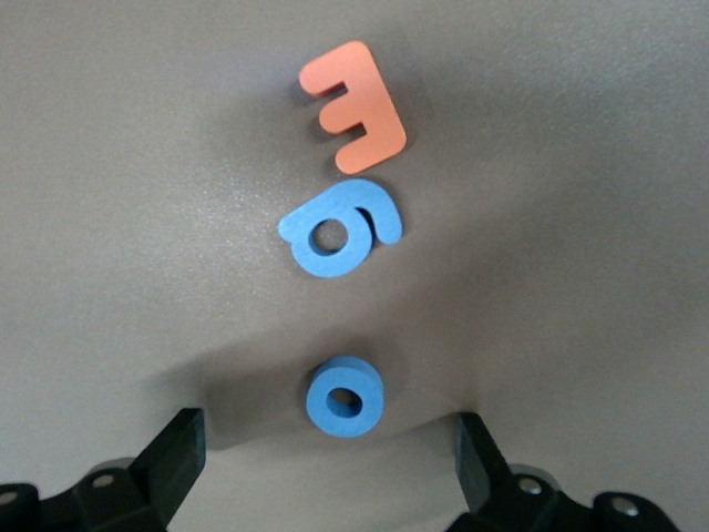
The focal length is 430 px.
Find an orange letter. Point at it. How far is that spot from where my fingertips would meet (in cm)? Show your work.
Where the fingertips would meet: at (331, 433), depth ≈ 16.4 cm
Orange letter: at (348, 65), depth ≈ 11.4 cm
Ahead = object depth − fingertip depth = 11.4 − 16.4 = -5.0 cm
Right of the fingertips ≈ 0.8 cm
Down from the fingertips ≈ -11.7 cm
Total distance = √(ahead² + right² + down²) = √((-5.0)² + 0.8² + (-11.7)²) = 12.7 cm
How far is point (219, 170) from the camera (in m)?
0.128
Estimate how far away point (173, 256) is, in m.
0.135
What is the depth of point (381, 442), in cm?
14.6
